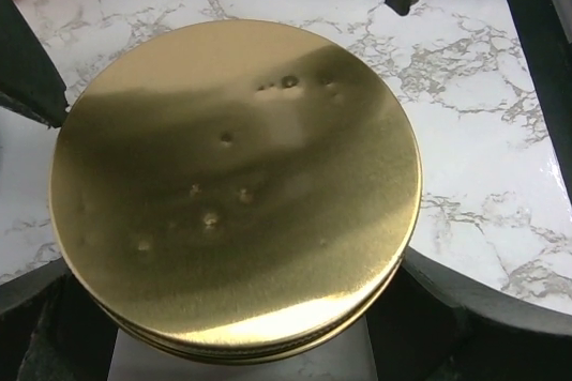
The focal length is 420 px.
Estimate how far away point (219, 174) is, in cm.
9.0
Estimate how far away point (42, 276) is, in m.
0.094
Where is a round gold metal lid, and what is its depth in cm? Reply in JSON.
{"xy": [237, 173], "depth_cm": 9.0}
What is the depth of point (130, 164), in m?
0.091
